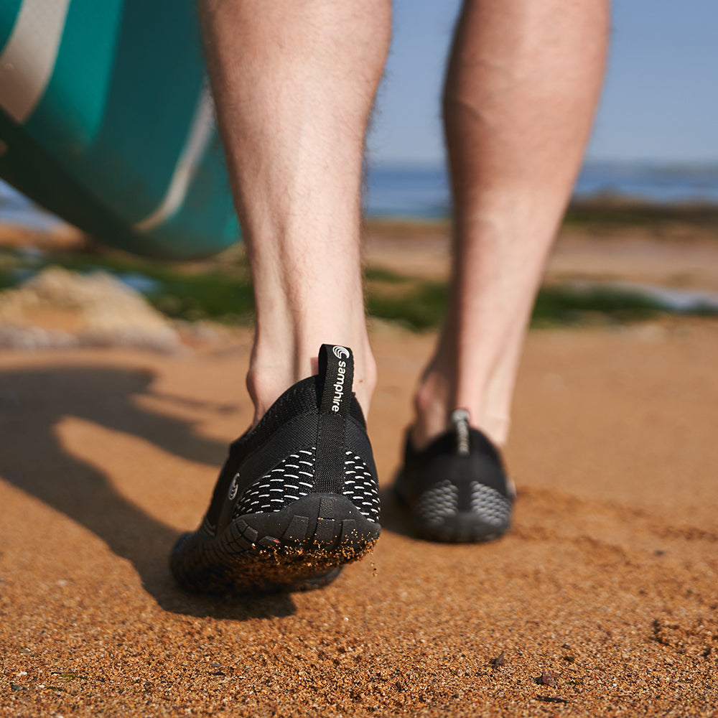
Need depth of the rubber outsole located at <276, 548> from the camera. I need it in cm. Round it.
63 centimeters
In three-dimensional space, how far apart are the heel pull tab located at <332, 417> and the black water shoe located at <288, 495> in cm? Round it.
5 centimeters
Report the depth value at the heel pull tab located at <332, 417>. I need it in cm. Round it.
66 centimeters
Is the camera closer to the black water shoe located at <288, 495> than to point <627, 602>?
Yes
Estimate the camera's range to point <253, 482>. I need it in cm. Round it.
66 centimeters
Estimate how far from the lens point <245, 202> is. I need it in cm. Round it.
69 centimeters
